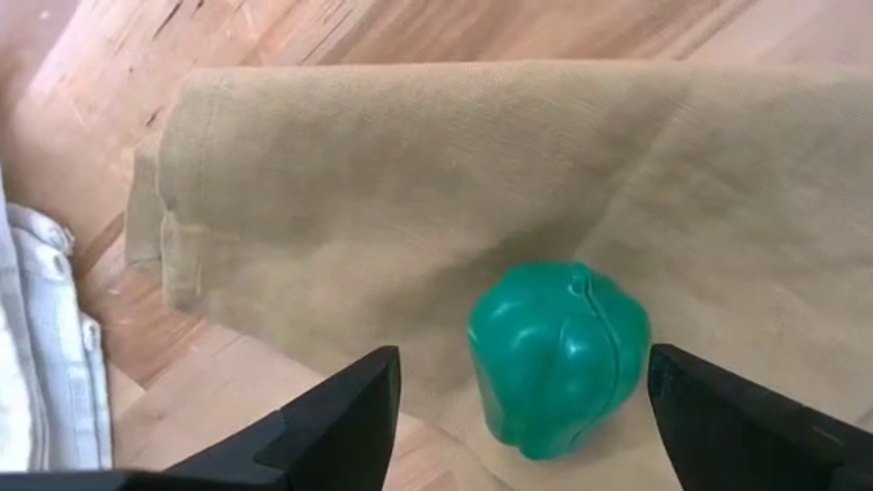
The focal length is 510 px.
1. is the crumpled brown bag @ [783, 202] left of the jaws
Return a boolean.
False
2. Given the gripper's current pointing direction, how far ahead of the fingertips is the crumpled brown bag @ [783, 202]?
Around 1.3 inches forward.
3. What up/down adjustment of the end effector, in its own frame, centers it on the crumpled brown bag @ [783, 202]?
You'd move 1.1 inches up.
